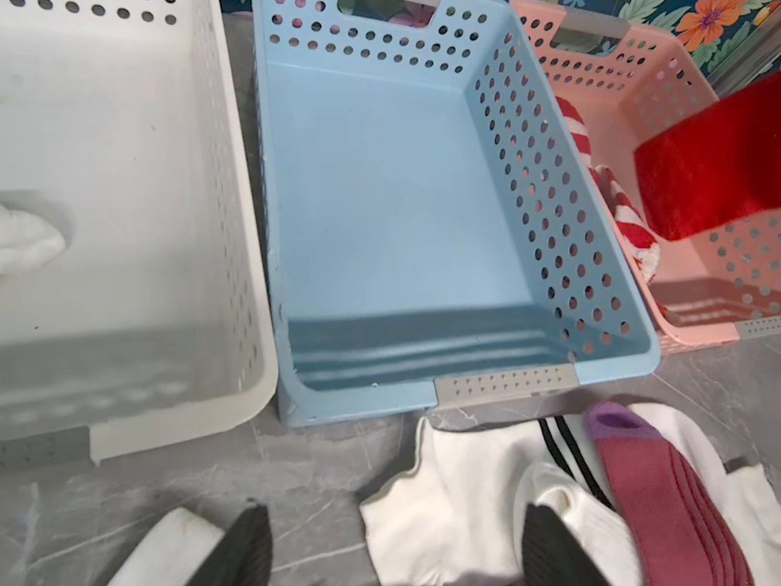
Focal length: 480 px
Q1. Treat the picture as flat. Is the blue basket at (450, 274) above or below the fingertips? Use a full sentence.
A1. The blue basket at (450, 274) appears above the fingertips in the picture.

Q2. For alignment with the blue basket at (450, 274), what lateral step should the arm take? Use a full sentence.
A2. Lining my fingers up with the blue basket at (450, 274) takes a sideways move of 32 mm to the right.

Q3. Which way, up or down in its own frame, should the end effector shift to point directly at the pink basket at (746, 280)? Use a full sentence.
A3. To aim directly at the pink basket at (746, 280), the end effector must shift, in its own frame, down.

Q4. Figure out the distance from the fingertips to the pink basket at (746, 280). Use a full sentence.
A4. Measured from the fingertips, the pink basket at (746, 280) is 448 mm away.

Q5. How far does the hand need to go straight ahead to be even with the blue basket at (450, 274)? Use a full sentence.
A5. To be level with the blue basket at (450, 274), the gripper must still advance 243 mm.

